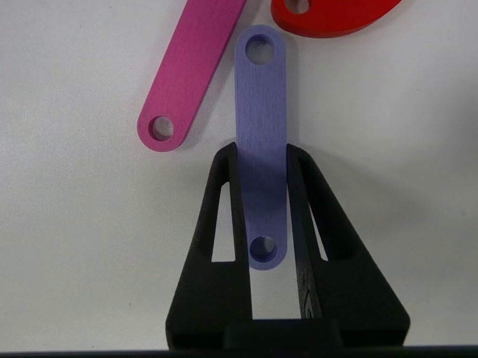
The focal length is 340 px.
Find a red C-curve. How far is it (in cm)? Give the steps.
Pixel: (340, 6)
Endpoints: (271, 12), (388, 12)
Span in the image = 388 - 271 = 117 px
True span ≈ 4.0 cm
Depth = focal length * true span / span in the image = 340 * 4.0 / 117 = 11.6 cm
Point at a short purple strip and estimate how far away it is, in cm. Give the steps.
Pixel: (260, 104)
Endpoints: (259, 25), (263, 269)
Span in the image = sqrt((263 - 259)^2 + (269 - 25)^2) = 244 px
True span ≈ 8.6 cm
Depth = focal length * true span / span in the image = 340 * 8.6 / 244 = 12.0 cm
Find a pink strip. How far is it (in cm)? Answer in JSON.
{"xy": [190, 69], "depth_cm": 11.7}
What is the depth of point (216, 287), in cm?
7.1
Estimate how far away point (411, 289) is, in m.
0.131
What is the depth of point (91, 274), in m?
0.133
